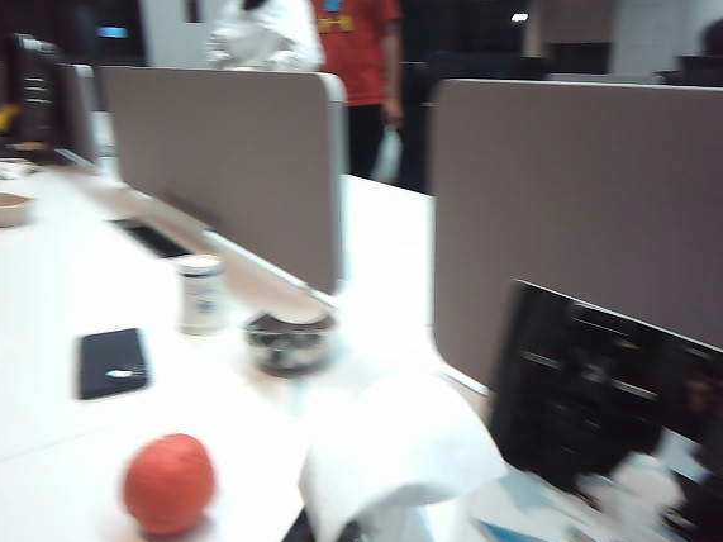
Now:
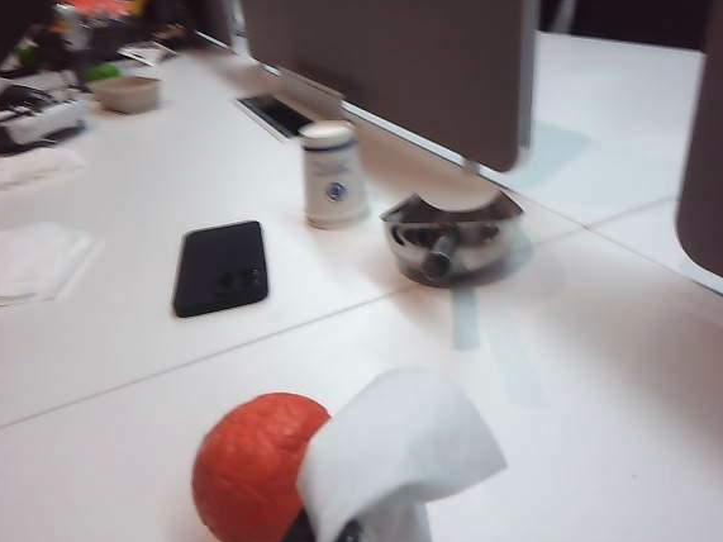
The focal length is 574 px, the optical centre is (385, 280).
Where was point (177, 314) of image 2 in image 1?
[78, 397]
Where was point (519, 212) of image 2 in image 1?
[337, 324]
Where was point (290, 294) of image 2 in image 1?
[169, 381]
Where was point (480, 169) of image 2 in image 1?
[312, 291]
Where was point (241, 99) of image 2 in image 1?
[113, 220]
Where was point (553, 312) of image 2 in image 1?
[355, 390]
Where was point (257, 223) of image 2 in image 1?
[139, 329]
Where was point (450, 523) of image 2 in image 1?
[279, 509]
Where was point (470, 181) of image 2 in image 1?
[305, 300]
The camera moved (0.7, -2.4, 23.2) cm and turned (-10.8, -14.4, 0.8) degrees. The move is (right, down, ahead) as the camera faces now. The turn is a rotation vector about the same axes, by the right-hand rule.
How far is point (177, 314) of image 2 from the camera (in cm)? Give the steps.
In image 1: (78, 397)
Lens distortion: small
Corrected for the turn = (78, 397) rotated by (10.8, 14.4, -0.8) degrees = (250, 284)
Disparity in x = 250 − 177 = 73 px
Pixels from centre = 250 − 385 = -135 px
Depth = (focal length × move right − pixels from centre × move ahead) ÷ disparity = (574 × 0.7 − (-135) × 23.2) ÷ 73 = (401.8 − (-3132)) ÷ 73 = 3533.8 ÷ 73 = 48.4 cm
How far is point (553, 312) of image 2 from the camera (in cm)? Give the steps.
In image 1: (355, 390)
Lens distortion: small
Corrected for the turn = (355, 390) rotated by (10.8, 14.4, -0.8) degrees = (501, 280)
Disparity in x = 501 − 553 = -52 px
Pixels from centre = 501 − 385 = 116 px
Depth = (focal length × move right − pixels from centre × move ahead) ÷ disparity = (574 × 0.7 − 116 × 23.2) ÷ (-52) = (401.8 − 2691.2) ÷ (-52) = -2289.4 ÷ (-52) = 44.0 cm
